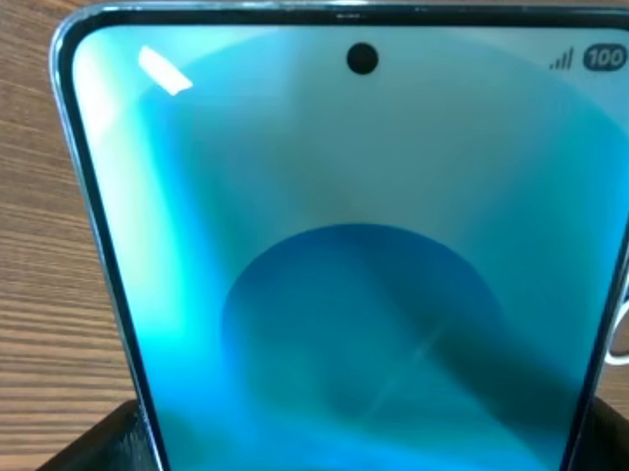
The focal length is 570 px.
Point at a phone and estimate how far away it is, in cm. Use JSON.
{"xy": [367, 164], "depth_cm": 7.0}
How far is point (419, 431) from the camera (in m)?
0.090
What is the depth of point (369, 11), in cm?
6.2
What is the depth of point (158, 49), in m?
0.064
